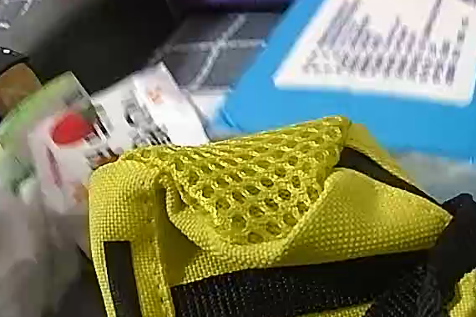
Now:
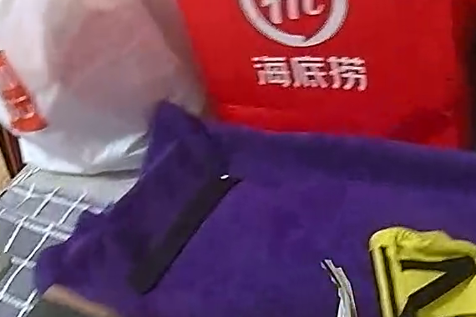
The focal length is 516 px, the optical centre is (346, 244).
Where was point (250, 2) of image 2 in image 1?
out of view
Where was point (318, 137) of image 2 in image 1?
out of view
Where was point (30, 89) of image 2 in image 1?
out of view
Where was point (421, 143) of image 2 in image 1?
out of view
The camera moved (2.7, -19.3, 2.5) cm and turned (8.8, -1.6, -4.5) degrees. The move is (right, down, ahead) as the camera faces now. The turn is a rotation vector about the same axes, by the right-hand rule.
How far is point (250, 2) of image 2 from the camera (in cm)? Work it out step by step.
In image 1: out of view, so can't triangulate
Depth ≈ 34.8 cm
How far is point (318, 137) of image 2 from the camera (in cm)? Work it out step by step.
In image 1: out of view, so can't triangulate
Depth ≈ 40.6 cm
